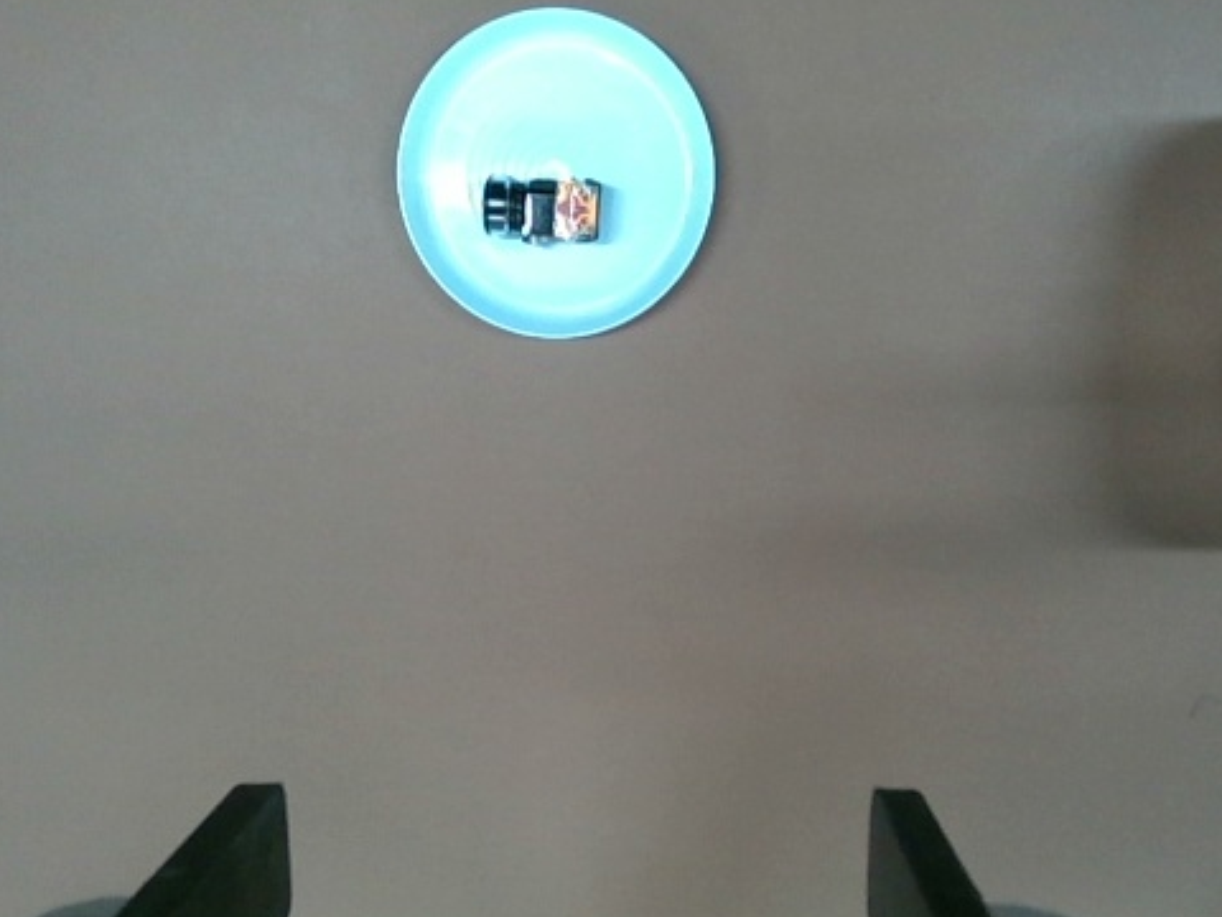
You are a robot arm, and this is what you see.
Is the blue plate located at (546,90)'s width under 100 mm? nope
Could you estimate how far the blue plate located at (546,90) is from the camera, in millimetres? 573 mm
